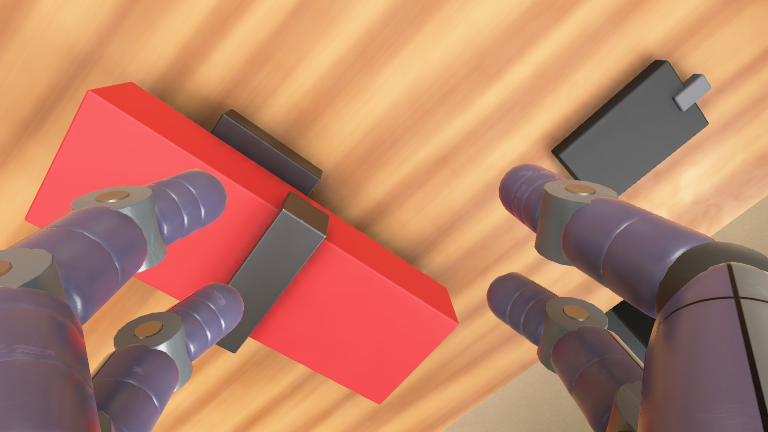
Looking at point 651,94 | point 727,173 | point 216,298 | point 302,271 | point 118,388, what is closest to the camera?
point 118,388

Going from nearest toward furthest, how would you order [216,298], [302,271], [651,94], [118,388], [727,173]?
[118,388], [216,298], [302,271], [651,94], [727,173]

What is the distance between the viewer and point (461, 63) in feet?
1.224

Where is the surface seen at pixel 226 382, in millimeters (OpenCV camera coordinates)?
(-190, 201, 503)

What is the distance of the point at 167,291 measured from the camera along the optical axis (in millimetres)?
347

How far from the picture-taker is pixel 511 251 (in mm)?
453

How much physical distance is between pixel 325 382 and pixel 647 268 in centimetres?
48.2

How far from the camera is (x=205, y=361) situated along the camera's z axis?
489mm

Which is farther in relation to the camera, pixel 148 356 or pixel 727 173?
pixel 727 173

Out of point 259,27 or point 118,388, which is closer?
point 118,388

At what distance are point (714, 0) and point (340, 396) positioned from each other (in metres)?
0.560

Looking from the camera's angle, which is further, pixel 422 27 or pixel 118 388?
pixel 422 27

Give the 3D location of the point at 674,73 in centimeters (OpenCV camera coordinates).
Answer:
(25.7, -12.6, 36.9)

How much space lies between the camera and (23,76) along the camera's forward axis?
358 millimetres

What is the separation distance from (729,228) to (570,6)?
159.0cm

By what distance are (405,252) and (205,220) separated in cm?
32.6

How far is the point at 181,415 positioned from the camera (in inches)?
20.48

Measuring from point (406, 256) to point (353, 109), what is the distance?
0.538 feet

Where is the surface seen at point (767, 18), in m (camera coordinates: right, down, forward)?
(0.342, -0.176, 0.372)

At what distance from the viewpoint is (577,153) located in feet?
1.291

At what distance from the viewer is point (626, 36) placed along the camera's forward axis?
372 millimetres

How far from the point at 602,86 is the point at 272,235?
1.069ft

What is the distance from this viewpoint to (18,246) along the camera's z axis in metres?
0.085
